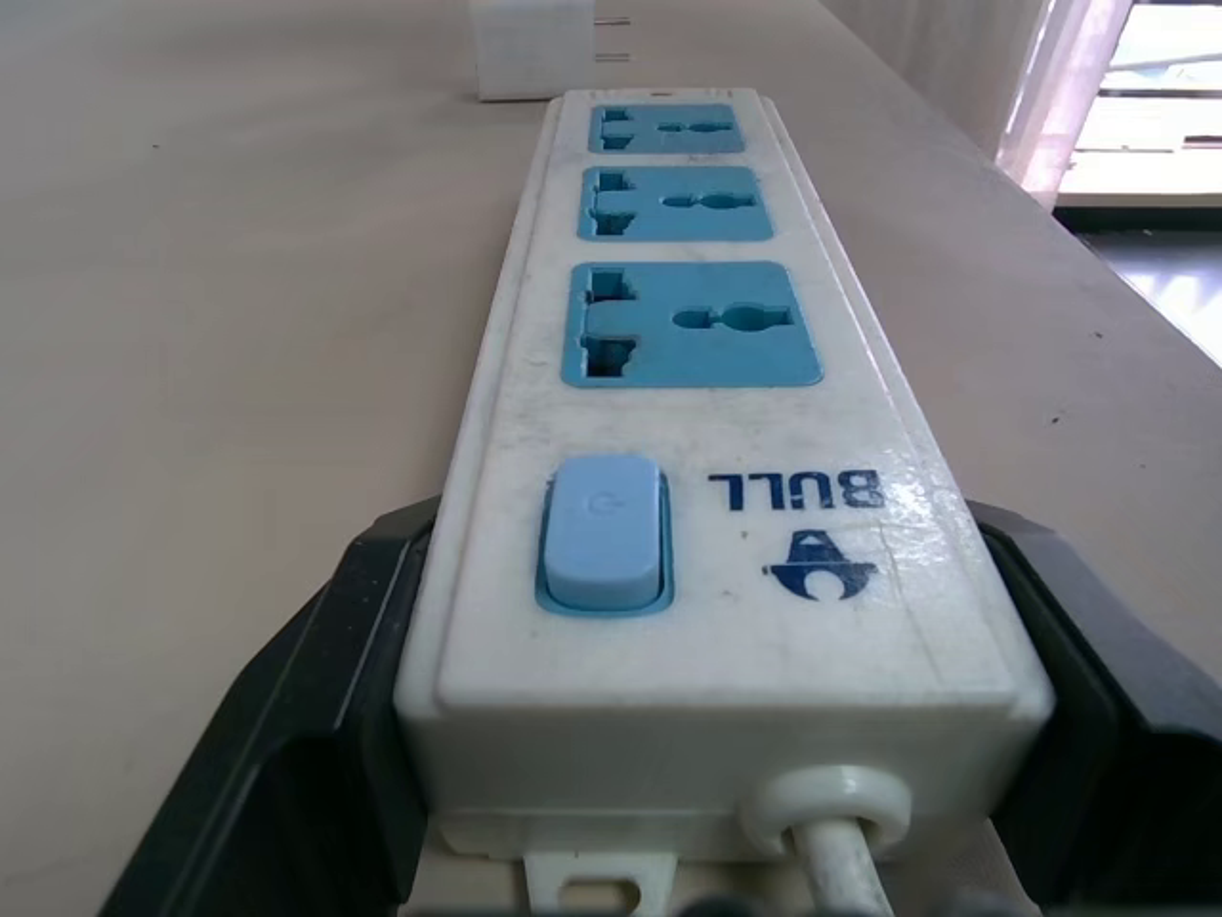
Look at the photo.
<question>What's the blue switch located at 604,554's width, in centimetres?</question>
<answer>~1.1 centimetres.</answer>
